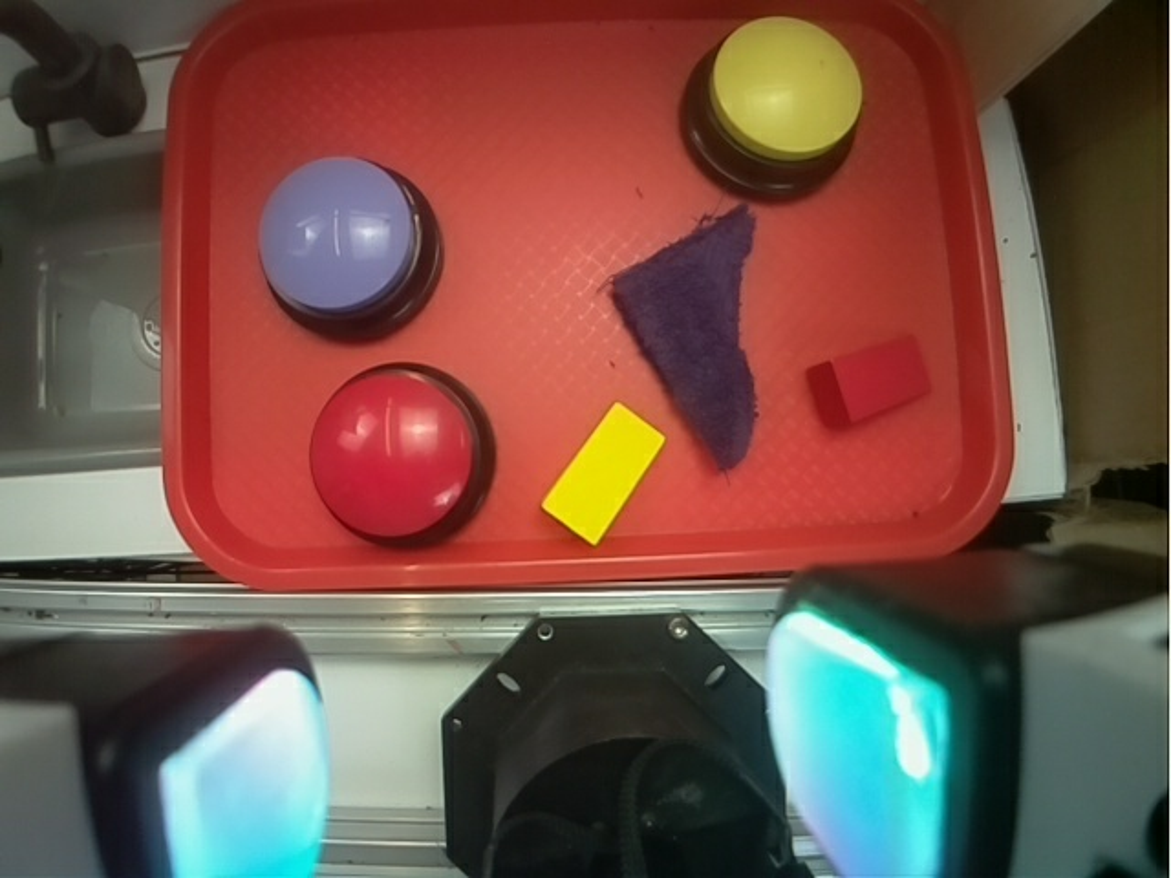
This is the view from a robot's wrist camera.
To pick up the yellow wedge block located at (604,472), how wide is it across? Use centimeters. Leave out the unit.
3.1
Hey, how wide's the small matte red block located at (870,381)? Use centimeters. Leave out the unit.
3.1
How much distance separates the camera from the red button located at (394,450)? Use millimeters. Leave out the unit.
257
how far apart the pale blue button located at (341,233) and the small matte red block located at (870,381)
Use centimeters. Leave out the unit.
25.5
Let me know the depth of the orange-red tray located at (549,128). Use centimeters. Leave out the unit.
30.3
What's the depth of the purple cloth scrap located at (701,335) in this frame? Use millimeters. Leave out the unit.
292
